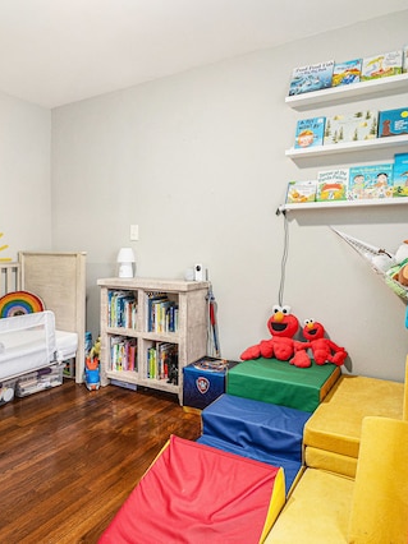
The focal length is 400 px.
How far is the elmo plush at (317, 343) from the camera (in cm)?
228.9
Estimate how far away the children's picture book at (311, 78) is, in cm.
235.9
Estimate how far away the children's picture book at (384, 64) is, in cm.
218.3
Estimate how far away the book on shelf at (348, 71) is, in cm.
227.3
